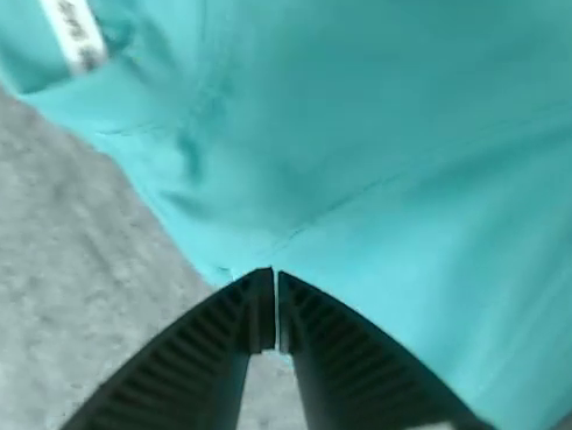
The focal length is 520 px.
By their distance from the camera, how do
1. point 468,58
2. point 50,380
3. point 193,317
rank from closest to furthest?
point 193,317 → point 468,58 → point 50,380

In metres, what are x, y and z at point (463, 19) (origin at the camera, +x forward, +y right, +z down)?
(0.141, 0.049, -0.054)

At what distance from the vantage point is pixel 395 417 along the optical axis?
0.085 meters

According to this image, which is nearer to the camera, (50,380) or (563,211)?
(563,211)

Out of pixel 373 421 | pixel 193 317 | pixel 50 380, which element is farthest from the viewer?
pixel 50 380

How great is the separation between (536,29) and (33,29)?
14.4 centimetres

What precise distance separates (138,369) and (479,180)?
102 mm

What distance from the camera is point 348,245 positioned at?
0.155 meters

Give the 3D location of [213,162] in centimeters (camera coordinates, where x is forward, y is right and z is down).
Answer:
(15.7, -2.2, -1.6)

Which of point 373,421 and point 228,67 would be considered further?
point 228,67

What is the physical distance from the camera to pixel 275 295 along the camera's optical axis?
0.127 meters

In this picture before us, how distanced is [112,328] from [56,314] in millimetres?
22

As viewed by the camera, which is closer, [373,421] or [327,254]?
[373,421]

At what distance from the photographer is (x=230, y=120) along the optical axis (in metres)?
0.154

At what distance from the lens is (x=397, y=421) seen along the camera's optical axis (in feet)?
0.278

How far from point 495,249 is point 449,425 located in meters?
0.079

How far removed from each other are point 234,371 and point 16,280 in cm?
12.6

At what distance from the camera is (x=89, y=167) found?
0.178m

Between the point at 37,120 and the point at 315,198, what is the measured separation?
97mm

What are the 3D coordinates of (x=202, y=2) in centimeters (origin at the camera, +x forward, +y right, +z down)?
(15.5, -2.5, -6.3)

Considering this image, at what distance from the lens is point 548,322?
0.491 ft

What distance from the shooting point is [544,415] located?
0.537ft

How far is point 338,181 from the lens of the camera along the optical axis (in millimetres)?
154
